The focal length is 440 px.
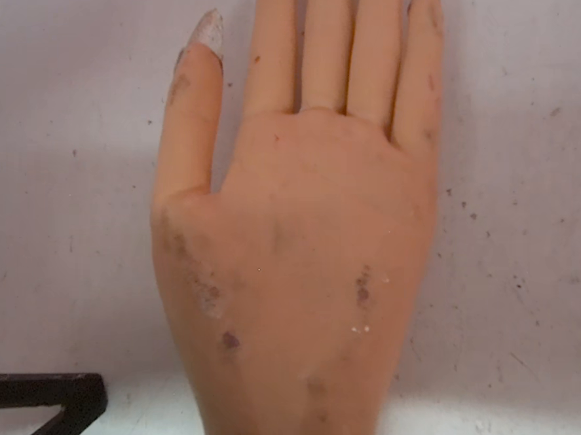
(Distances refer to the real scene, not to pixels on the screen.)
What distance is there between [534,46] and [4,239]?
0.221 m

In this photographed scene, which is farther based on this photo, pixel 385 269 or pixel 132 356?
pixel 132 356

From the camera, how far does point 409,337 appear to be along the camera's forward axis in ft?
0.500

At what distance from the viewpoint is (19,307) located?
7.32 inches

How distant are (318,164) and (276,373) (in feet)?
0.195

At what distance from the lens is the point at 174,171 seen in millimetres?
146

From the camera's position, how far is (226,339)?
0.129m

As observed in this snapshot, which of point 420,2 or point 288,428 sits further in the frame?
point 420,2

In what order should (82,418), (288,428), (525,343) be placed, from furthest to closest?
(82,418), (525,343), (288,428)

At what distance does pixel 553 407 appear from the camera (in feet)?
0.461

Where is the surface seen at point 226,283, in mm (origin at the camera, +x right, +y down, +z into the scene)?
(-19, 19, 132)

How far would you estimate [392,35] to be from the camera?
14.8cm

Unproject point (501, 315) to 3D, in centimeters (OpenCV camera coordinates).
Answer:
(7.2, 3.1, 14.7)

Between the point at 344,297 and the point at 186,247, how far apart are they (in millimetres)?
51

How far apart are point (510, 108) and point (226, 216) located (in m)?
0.105

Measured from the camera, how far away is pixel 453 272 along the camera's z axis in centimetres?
15.2

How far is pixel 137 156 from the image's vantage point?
182mm

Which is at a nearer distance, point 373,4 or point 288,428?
point 288,428

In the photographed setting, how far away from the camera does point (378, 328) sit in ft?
0.415

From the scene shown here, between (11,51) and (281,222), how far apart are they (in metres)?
0.155

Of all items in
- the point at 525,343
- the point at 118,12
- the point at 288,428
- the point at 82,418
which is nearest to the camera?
the point at 288,428

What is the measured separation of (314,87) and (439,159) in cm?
5.1

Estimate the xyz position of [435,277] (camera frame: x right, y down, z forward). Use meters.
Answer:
(0.051, 0.020, 0.153)
